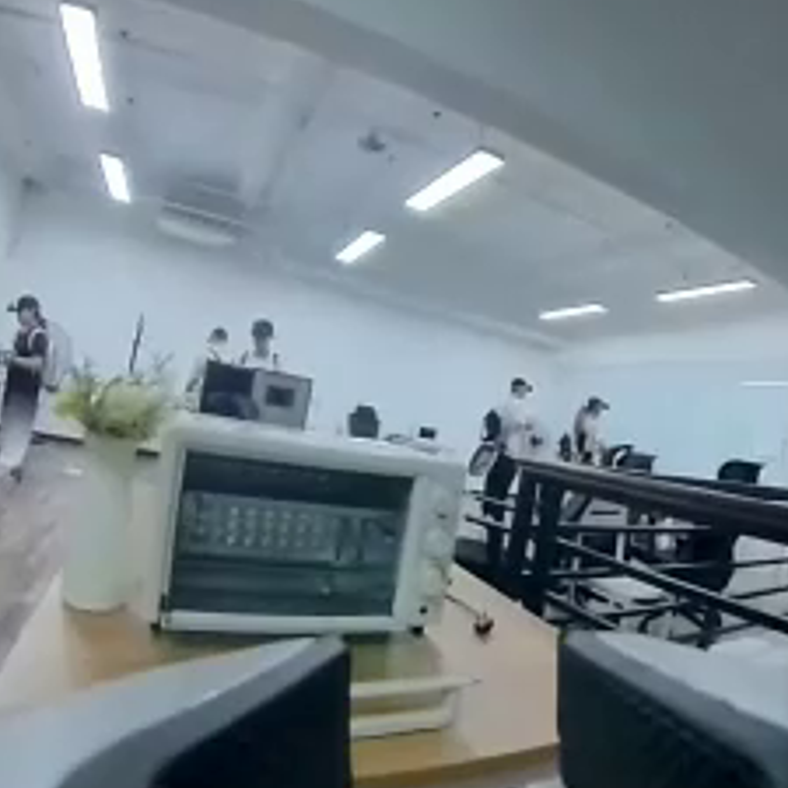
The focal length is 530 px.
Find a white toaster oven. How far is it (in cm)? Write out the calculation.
Location: (292, 530)
Opposite edges: (159, 522), (453, 545)
Size in pixels = sqrt((453 - 159)^2 + (545 - 522)^2) = 295 px
Real size ≈ 36.9 cm
Distance from the camera = focal length * real size / size in pixels = 530 * 36.9 / 295 = 66.3 cm
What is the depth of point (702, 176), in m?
1.909
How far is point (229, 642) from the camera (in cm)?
56.8
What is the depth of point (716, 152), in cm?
195.7
